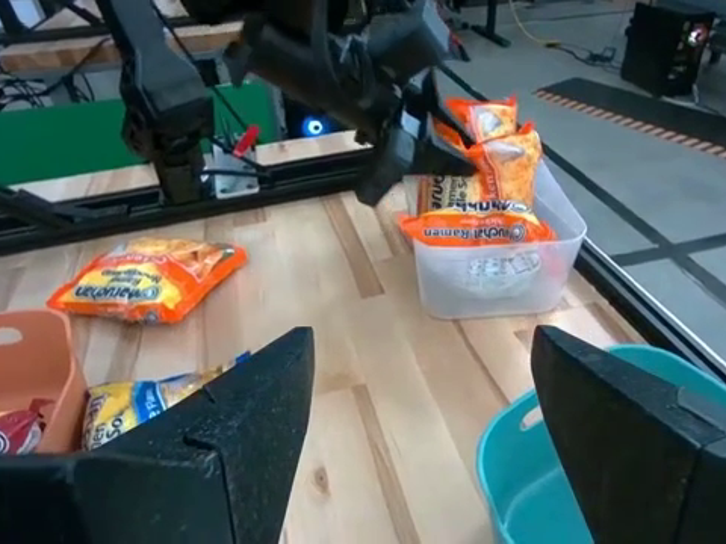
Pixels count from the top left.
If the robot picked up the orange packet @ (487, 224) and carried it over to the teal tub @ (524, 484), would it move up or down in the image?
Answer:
down
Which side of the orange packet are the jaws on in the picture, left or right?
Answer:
left
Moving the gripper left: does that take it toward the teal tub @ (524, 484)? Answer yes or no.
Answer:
no
